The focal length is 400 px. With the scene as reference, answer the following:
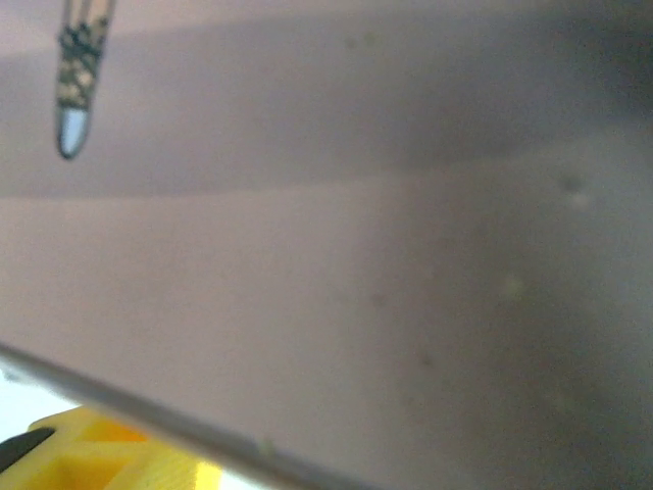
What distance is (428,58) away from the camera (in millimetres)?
102

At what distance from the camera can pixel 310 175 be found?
4.25 inches

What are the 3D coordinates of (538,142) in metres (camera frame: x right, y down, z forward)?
(0.049, -0.024, 0.091)

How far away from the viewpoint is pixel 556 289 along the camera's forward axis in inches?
3.45

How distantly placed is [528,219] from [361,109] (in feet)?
0.163

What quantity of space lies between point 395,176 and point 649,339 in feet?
0.210

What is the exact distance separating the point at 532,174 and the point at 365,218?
0.040 meters

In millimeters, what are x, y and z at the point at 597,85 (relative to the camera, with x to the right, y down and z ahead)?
(61, -36, 89)

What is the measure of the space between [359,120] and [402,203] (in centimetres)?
2.5

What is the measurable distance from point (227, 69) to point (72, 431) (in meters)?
0.101

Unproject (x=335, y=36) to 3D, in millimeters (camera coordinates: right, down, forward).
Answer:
(3, -58, 111)

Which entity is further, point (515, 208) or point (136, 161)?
point (136, 161)

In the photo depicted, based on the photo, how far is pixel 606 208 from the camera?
0.086m

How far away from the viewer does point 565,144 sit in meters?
0.089

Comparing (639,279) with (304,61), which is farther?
(304,61)

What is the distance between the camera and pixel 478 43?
99mm

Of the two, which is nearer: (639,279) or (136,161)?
(639,279)

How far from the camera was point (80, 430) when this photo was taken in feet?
0.217

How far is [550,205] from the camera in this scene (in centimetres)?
8.9

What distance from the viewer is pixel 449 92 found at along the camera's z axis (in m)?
0.100
